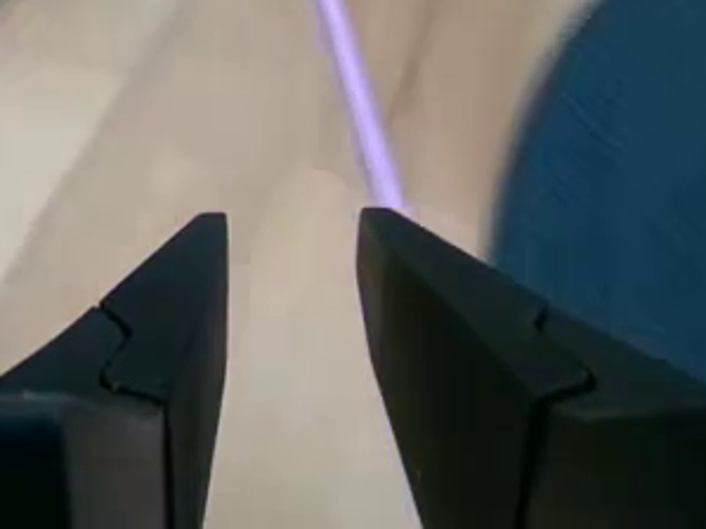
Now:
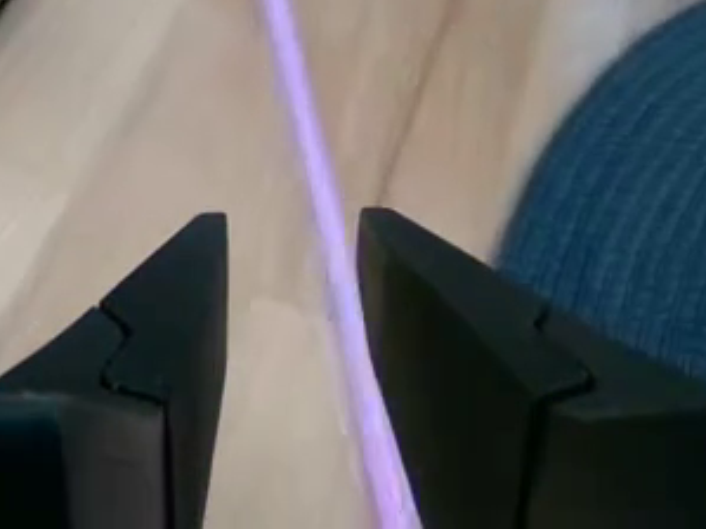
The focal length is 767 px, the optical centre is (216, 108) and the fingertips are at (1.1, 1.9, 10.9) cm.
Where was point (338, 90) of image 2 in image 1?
[365, 2]
